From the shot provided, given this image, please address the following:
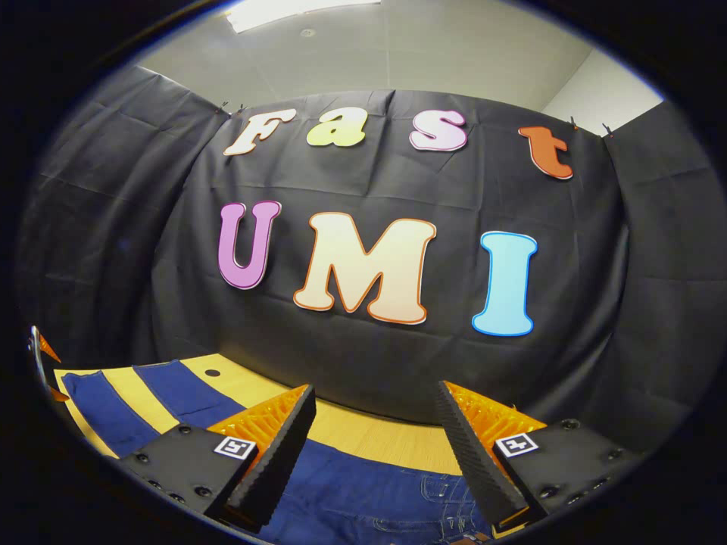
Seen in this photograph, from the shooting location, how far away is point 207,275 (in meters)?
0.756

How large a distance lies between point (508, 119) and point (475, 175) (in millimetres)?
388

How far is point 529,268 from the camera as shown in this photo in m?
0.517

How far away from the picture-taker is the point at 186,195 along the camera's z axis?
894 mm

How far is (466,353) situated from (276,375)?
1.827 feet

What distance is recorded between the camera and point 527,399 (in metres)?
0.478

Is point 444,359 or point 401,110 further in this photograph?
point 401,110

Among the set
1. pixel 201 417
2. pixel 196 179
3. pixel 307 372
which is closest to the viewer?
pixel 201 417

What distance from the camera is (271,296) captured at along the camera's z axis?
26.46 inches

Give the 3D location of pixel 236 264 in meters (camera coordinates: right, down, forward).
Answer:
(-0.413, -0.031, 0.713)

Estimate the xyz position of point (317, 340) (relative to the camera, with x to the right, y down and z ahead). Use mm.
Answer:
(-124, 204, 616)

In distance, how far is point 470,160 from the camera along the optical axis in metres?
0.611

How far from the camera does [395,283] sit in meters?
0.593

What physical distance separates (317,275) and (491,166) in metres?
0.626

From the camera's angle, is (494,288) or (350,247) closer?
(494,288)

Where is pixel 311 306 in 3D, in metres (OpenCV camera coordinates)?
(-0.140, 0.102, 0.635)

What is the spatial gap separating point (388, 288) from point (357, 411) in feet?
1.321

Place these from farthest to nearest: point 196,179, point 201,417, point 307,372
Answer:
point 196,179 > point 307,372 > point 201,417

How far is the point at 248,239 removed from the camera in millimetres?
725

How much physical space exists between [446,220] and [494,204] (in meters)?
0.154

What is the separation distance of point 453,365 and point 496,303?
0.205 metres

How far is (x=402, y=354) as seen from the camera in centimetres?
56.0
